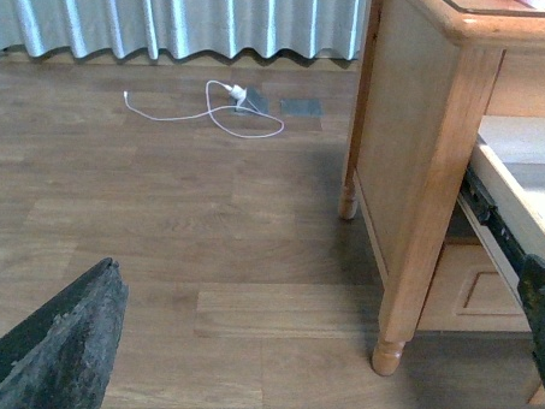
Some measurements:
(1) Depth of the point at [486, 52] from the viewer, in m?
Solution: The depth is 0.388 m.
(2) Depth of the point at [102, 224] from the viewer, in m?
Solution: The depth is 0.942 m.
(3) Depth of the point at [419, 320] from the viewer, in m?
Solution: The depth is 0.607 m.
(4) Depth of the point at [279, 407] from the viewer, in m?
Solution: The depth is 0.647 m.
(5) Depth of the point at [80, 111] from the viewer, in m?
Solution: The depth is 1.320 m.
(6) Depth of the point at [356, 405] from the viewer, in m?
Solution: The depth is 0.653 m.
